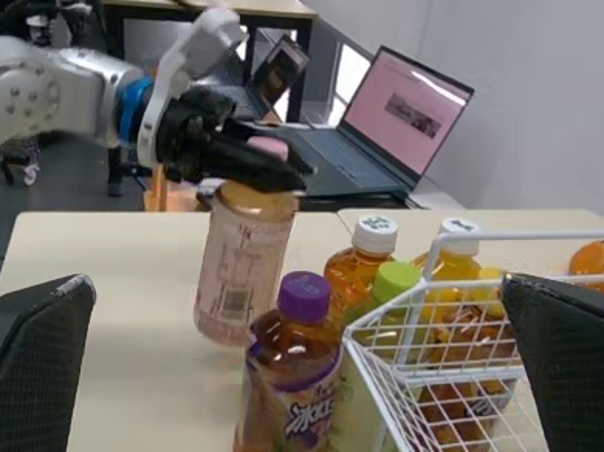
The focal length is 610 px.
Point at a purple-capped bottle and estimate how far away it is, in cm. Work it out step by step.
Pixel: (291, 358)
Opposite edges: (247, 370), (335, 380)
Apparent size = √((335 − 247)² + (380 − 370)²) = 89 px
True size ≈ 5.3 cm
Distance = focal length × true size / apparent size = 610 × 5.3 / 89 = 36.3 cm
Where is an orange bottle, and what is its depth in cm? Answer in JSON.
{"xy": [350, 270], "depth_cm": 42.8}
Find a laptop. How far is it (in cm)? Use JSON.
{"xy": [401, 115], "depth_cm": 122.6}
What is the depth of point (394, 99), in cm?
125.7
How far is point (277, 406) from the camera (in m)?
0.359
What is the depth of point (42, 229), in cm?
66.5
